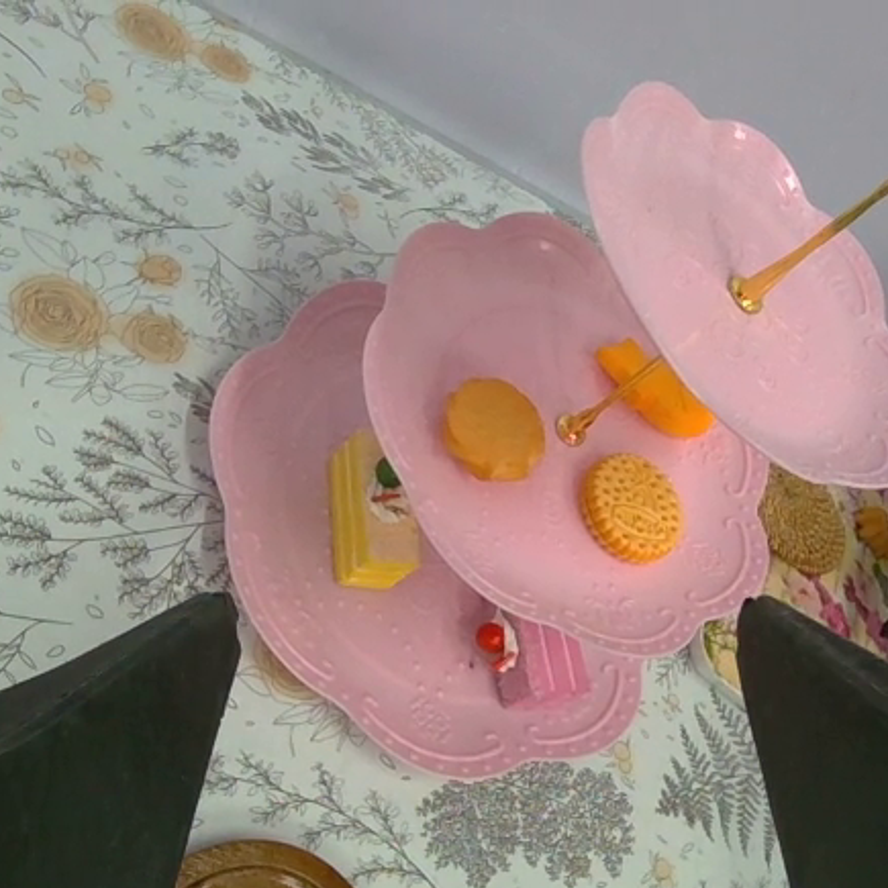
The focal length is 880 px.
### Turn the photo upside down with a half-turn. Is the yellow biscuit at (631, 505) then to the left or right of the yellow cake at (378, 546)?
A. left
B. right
A

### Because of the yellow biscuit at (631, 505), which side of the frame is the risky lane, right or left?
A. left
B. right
B

